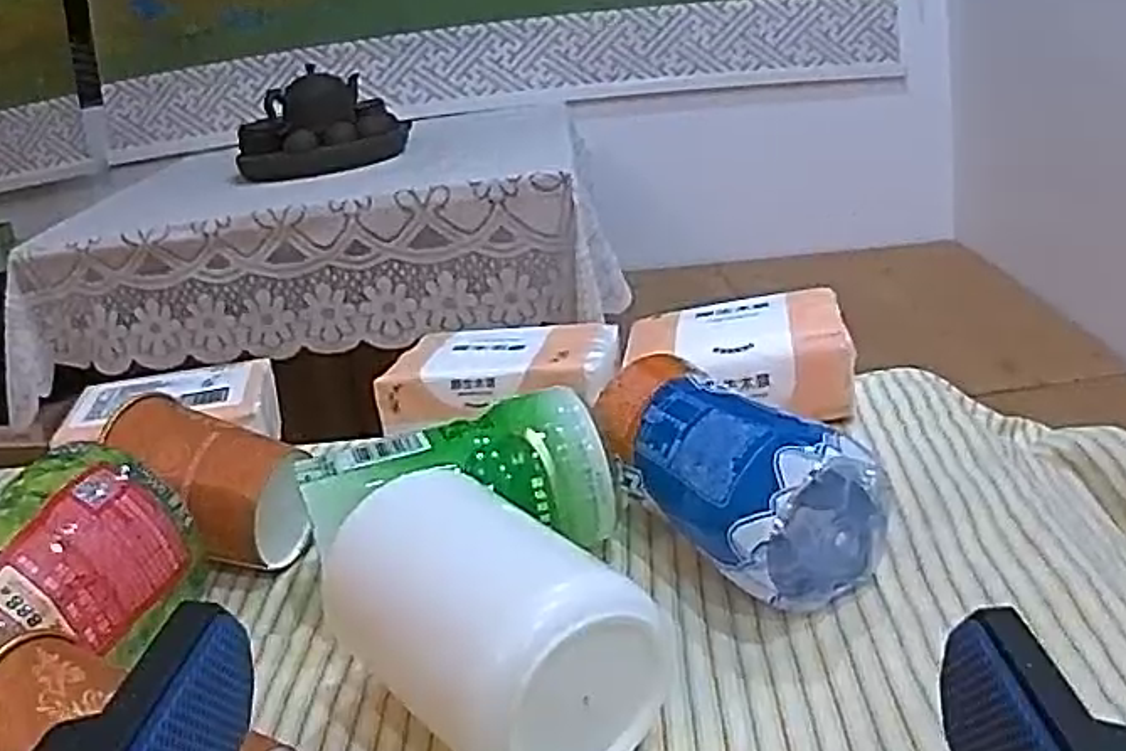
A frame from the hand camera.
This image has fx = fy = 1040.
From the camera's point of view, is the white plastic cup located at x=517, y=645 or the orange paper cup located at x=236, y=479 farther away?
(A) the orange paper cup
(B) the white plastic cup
A
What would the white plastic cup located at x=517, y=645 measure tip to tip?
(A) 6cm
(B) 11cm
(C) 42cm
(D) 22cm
B
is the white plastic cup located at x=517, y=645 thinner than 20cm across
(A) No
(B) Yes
B
